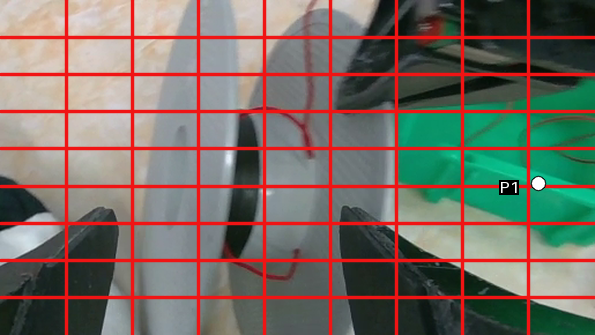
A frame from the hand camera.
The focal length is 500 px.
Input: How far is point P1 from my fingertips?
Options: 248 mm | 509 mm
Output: 248 mm
